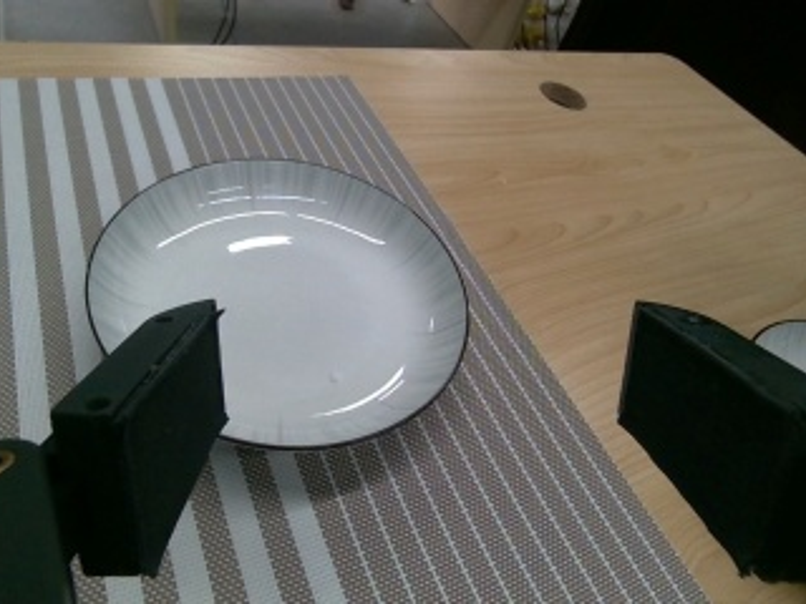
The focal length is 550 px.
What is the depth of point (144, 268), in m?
0.272
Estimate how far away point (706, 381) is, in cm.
7.8
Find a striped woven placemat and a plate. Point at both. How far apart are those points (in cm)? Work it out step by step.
Striped woven placemat: at (474, 509), depth ≈ 24.2 cm
Plate: at (270, 235), depth ≈ 30.8 cm
Difference in the image plane ≈ 16.6 cm
Depth difference = 30.8 - 24.2 = 6.6 cm
Straight-line distance = sqrt(difference in the image plane^2 + depth difference^2) = sqrt(16.6^2 + 6.6^2) = 17.9 cm
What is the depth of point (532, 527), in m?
0.243
